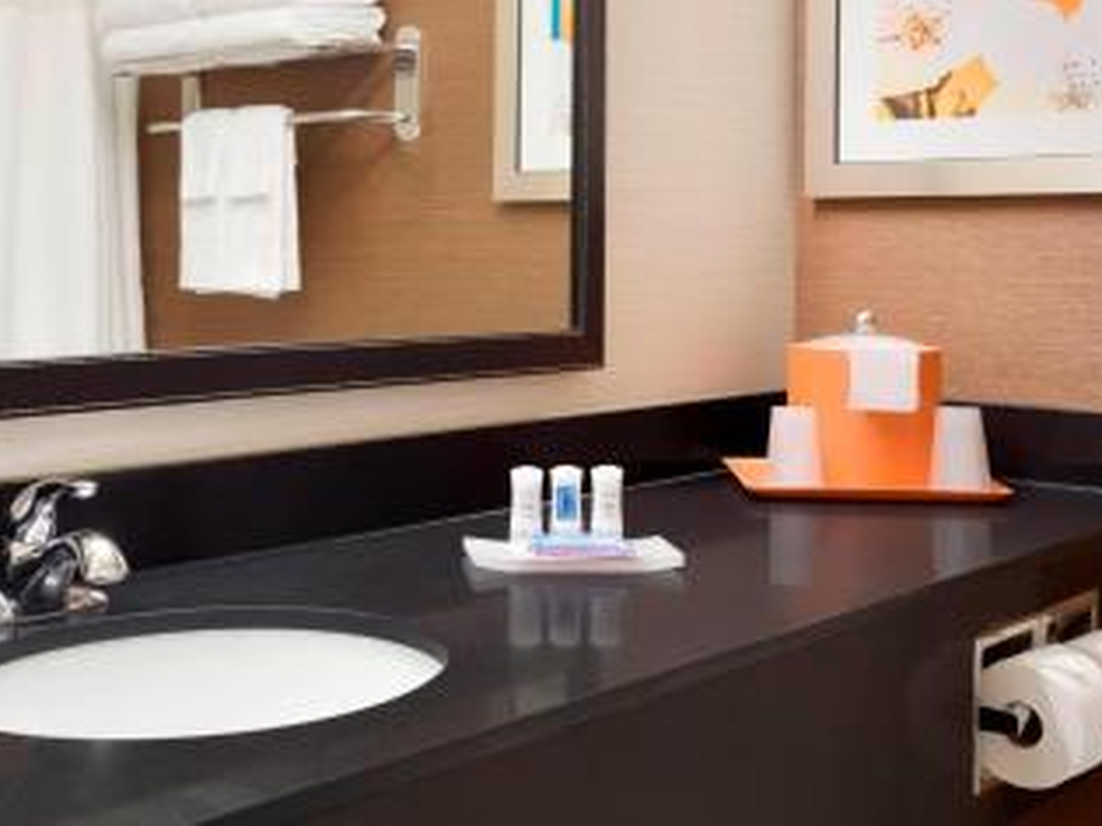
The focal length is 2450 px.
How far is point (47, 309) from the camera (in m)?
1.905
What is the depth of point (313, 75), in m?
2.101
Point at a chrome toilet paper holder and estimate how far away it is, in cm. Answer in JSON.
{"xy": [1019, 642], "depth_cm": 208.4}
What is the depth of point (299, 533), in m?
2.065
